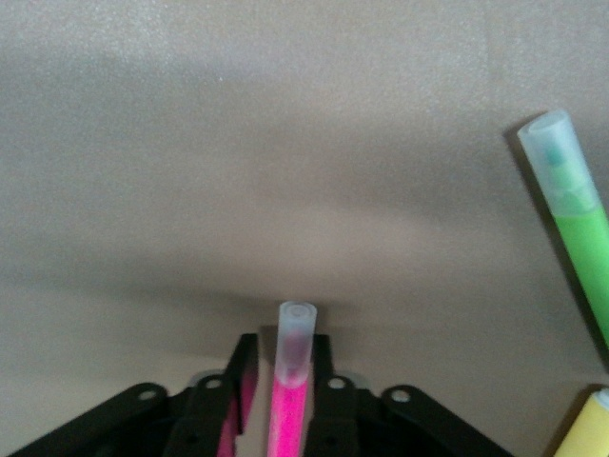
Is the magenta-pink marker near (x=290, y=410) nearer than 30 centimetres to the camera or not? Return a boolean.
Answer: True
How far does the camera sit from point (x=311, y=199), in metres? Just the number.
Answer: 0.142
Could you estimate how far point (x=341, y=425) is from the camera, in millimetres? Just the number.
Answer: 91
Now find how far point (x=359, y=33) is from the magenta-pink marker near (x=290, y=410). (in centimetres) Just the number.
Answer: 15.4
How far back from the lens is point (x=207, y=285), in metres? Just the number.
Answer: 0.158
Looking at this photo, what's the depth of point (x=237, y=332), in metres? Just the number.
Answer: 0.166
